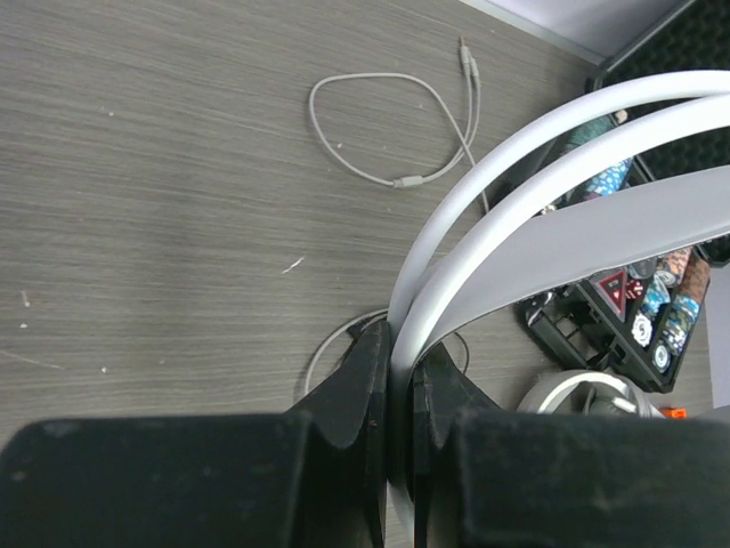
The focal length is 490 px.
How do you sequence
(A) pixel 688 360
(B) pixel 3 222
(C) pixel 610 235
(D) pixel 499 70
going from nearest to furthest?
(C) pixel 610 235 → (B) pixel 3 222 → (D) pixel 499 70 → (A) pixel 688 360

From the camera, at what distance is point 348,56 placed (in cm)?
48.5

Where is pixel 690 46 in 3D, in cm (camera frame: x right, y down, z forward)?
(38.9, -27.3, 55.4)

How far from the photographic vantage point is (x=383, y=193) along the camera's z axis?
483mm

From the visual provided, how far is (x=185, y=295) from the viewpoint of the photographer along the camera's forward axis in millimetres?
388

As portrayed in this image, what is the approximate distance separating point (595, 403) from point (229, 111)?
488mm

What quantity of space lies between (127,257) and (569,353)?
1.481 ft

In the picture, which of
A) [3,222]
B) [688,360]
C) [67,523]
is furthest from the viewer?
[688,360]

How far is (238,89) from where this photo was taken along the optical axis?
42.9 centimetres

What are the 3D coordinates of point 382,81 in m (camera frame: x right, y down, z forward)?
(0.019, -0.195, 0.500)

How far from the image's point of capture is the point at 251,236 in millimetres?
417

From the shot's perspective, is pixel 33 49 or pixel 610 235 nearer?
pixel 610 235

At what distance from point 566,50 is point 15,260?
65.9 cm

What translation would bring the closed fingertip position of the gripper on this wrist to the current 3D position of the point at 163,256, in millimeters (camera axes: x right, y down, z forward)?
(-161, -32, 236)

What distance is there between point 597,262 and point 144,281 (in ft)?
1.14

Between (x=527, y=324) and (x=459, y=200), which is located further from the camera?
(x=527, y=324)

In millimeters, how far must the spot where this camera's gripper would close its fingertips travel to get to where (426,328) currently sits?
44

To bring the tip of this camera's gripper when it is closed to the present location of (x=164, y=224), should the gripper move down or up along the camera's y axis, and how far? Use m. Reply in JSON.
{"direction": "up", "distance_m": 0.057}

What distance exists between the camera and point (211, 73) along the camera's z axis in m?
0.42

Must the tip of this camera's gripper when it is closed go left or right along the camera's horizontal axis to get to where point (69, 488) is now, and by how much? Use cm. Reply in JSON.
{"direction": "left", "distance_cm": 2.9}

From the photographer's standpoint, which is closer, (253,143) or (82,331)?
(82,331)

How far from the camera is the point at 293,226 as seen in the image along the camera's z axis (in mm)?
436

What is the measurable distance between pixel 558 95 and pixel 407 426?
2.168 feet

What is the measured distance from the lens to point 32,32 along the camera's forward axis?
1.198ft

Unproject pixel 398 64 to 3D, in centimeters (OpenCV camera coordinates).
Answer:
(3.6, -21.8, 51.2)

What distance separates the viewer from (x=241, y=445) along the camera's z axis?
33 mm

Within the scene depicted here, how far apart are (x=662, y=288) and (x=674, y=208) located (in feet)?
1.91
